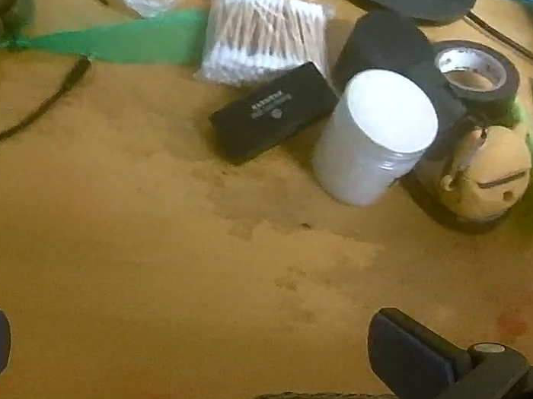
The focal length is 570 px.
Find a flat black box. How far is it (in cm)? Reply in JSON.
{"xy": [272, 121], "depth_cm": 28.8}
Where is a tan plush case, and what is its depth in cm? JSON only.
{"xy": [488, 171], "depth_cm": 26.7}
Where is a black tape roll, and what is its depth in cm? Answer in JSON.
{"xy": [477, 72], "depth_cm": 34.6}
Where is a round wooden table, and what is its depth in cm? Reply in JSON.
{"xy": [119, 208], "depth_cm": 28.0}
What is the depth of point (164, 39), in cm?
33.3
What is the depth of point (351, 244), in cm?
28.6
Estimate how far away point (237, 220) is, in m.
0.28
